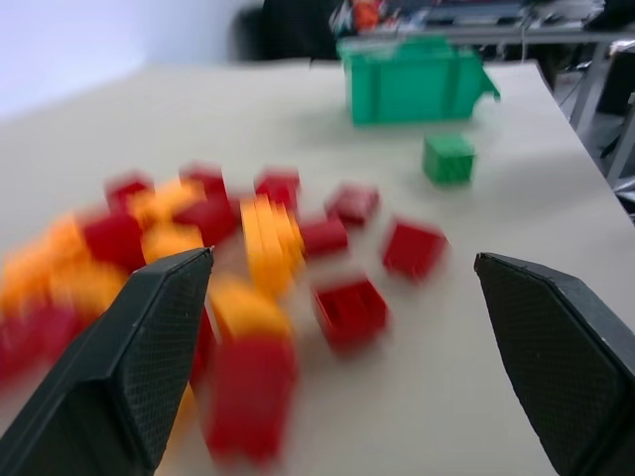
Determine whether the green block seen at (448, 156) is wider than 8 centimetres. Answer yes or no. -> No.
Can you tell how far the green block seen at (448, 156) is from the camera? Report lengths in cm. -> 32 centimetres.
